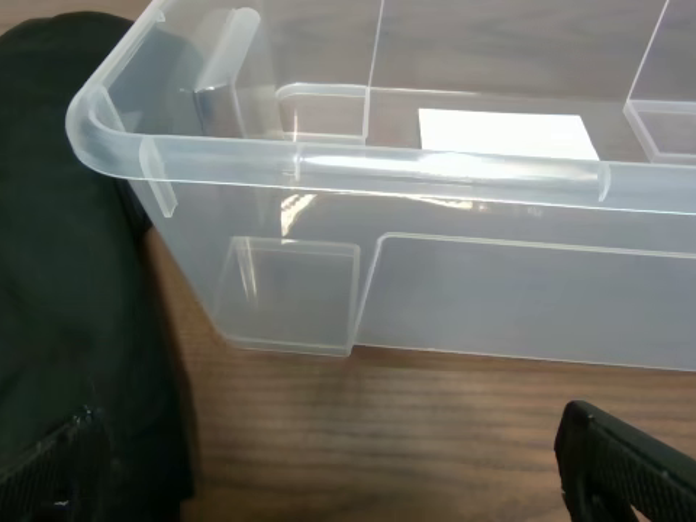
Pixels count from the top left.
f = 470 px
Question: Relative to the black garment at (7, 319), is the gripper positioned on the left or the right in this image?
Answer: right

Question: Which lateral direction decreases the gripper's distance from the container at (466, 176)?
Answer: right

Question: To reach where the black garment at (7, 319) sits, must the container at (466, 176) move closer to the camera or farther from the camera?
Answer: farther

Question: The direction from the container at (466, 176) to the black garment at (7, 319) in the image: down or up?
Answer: down

